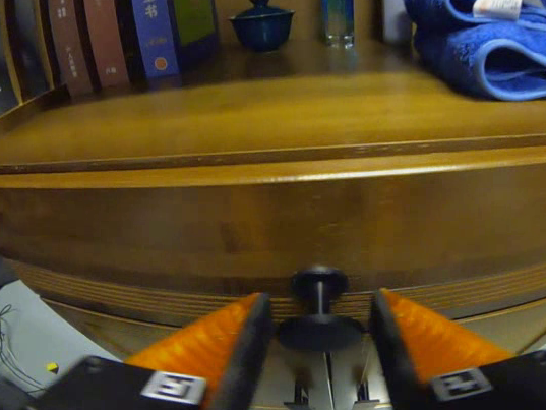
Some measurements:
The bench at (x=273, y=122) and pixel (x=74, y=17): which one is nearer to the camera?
Closer: the bench at (x=273, y=122)
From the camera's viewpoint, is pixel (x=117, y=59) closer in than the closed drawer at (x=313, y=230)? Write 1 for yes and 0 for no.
0
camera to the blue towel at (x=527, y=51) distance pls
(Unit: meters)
Depth: 0.117 m.
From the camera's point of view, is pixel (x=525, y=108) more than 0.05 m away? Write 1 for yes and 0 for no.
1
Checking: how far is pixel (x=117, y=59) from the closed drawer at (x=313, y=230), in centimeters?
Around 28.8 cm, point to point.
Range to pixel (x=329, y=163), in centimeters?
The depth is 11.9 cm.
